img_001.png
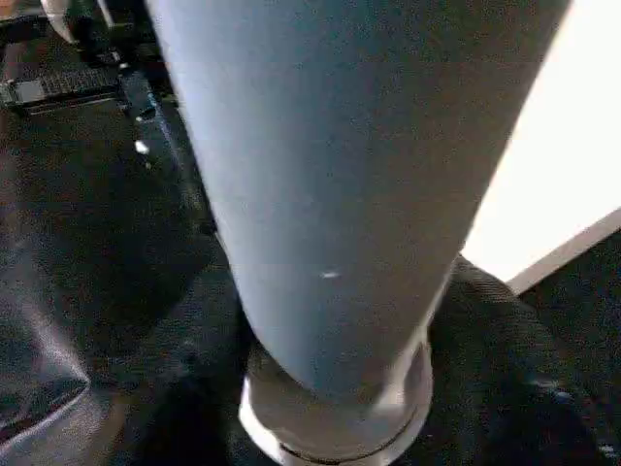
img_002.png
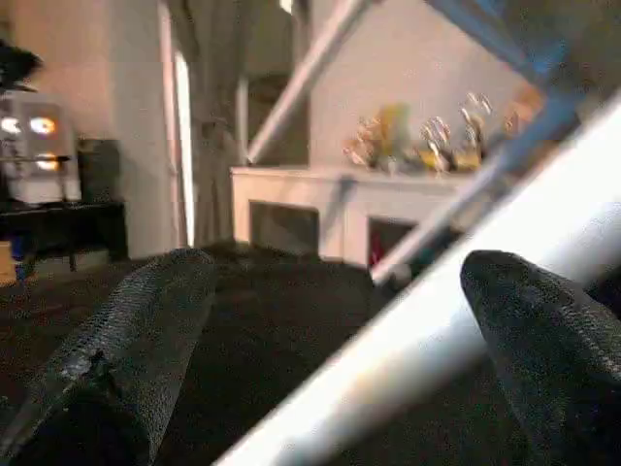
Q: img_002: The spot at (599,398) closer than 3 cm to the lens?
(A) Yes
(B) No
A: B
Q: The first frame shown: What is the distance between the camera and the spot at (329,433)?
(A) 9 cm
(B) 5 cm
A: A
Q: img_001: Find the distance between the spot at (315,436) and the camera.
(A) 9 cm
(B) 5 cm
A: A
